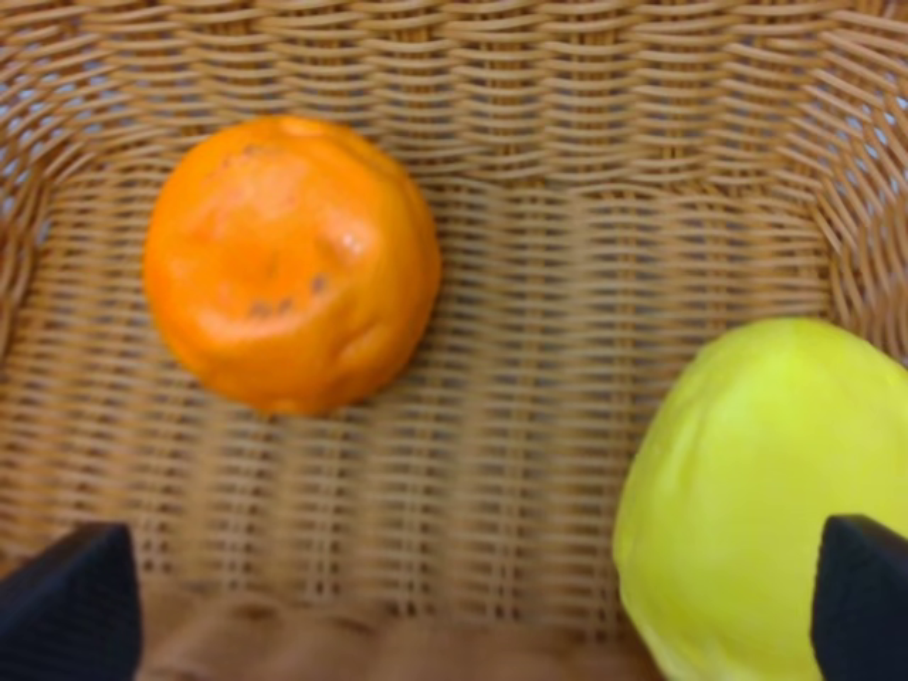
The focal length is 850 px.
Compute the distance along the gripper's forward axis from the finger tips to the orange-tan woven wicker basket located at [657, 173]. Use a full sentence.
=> In the pointing direction, the distance still to close between the jaws and the orange-tan woven wicker basket is 15.3 centimetres.
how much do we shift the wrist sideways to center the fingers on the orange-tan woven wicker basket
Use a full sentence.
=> The lateral move that lines the hand up with the orange-tan woven wicker basket is 5.6 centimetres right.
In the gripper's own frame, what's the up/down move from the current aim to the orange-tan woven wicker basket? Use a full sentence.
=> In the eye-in-hand camera, the up/down gap between the gripper's aim and the orange-tan woven wicker basket is 2.4 centimetres up.
